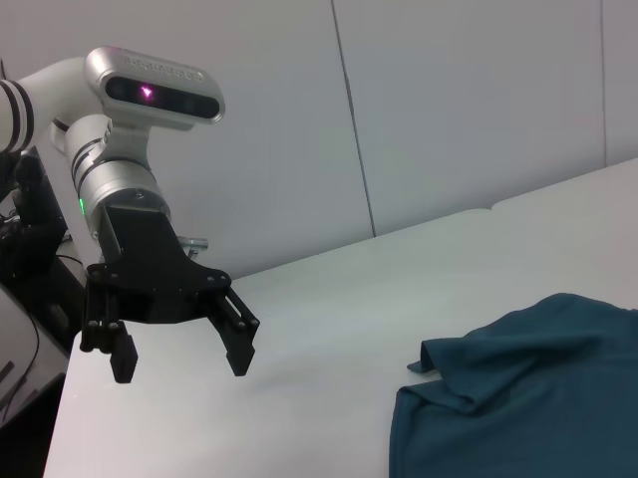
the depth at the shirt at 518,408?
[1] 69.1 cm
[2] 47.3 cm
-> 2
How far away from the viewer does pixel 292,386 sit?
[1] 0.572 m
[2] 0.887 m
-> 1
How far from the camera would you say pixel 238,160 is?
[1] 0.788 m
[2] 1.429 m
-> 1
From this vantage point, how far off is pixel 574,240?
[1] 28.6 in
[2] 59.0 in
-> 1
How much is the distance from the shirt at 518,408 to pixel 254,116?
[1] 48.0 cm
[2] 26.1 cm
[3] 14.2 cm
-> 1
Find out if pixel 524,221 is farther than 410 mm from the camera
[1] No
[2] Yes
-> 2
